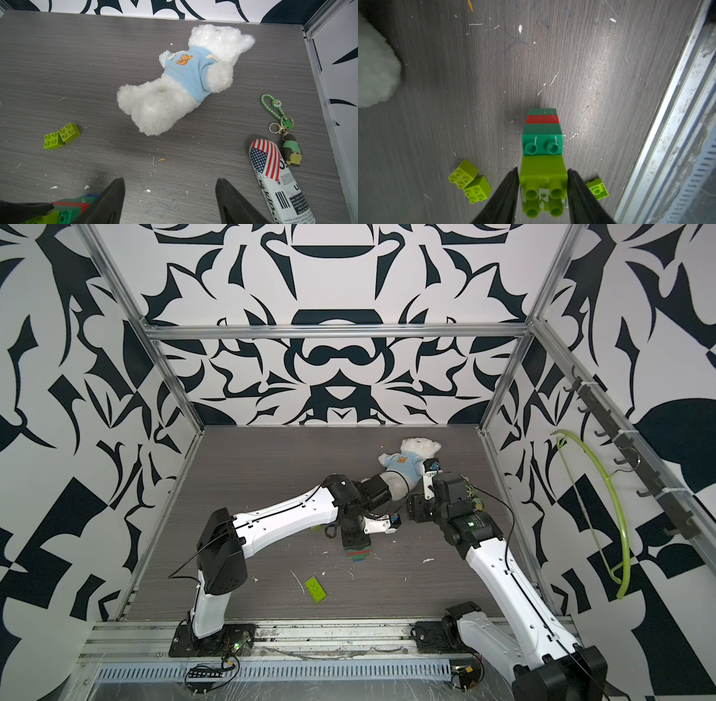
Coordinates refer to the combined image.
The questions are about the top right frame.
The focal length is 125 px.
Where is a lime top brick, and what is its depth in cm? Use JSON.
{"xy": [542, 186], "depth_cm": 8.1}
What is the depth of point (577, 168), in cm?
22.2
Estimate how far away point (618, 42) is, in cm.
16.3
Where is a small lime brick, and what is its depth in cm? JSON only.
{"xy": [597, 189], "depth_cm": 22.0}
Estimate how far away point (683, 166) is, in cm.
21.5
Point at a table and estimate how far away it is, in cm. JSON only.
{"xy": [455, 78], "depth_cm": 17.9}
